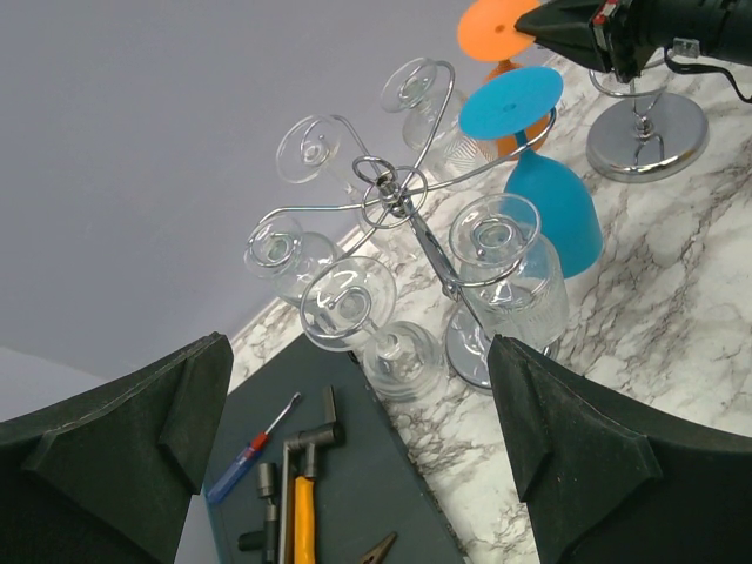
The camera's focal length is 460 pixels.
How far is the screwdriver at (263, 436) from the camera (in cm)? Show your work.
True size ≈ 19.3 cm
Edges: (211, 502), (298, 393)
Size in pixels = sqrt((298 - 211)^2 + (502 - 393)^2) = 139 px
Distance = focal length * true size / size in pixels = 460 * 19.3 / 139 = 63.9 cm
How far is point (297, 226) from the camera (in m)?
0.38
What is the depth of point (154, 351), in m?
0.79
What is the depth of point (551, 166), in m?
0.38
